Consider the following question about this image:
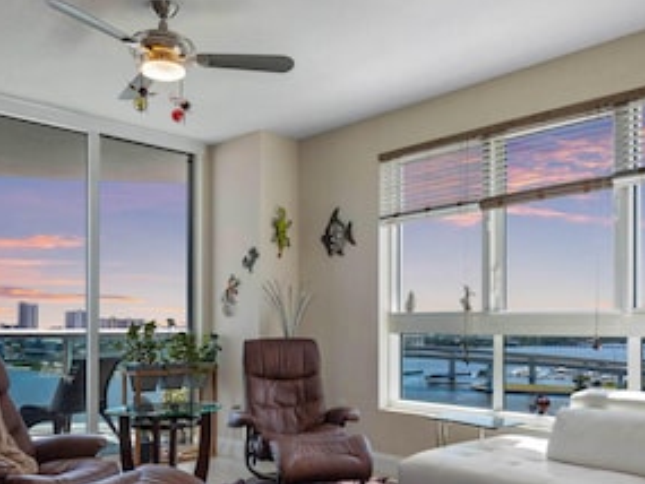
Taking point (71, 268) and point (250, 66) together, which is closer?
point (250, 66)

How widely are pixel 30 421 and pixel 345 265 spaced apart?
106 inches

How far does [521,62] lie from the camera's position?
4.07 metres

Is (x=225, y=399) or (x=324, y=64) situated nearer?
(x=324, y=64)

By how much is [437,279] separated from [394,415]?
1057mm

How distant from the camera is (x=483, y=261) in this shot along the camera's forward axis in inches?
173

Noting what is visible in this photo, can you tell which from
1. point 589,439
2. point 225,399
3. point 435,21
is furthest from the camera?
point 225,399

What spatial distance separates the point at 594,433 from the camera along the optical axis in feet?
9.73

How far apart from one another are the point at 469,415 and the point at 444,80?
221 centimetres

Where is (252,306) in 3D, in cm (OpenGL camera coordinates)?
(-59, -57, -546)

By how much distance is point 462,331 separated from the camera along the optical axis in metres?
4.43

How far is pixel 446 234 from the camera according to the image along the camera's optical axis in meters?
4.67

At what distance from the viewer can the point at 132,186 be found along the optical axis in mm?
5729

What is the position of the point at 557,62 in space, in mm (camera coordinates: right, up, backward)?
(1436, 1070, -4007)

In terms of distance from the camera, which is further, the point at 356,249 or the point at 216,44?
the point at 356,249

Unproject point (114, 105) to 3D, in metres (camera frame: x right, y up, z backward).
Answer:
(-1.54, 0.99, -5.01)

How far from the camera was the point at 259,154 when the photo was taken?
5.56 m

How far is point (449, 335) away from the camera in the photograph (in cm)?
454

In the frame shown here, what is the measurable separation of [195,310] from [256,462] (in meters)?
1.64

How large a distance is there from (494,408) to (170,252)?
3.19m

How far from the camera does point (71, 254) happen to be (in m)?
5.29

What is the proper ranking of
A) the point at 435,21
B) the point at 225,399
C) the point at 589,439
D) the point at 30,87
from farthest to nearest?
the point at 225,399, the point at 30,87, the point at 435,21, the point at 589,439

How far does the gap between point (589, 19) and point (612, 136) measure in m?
0.68
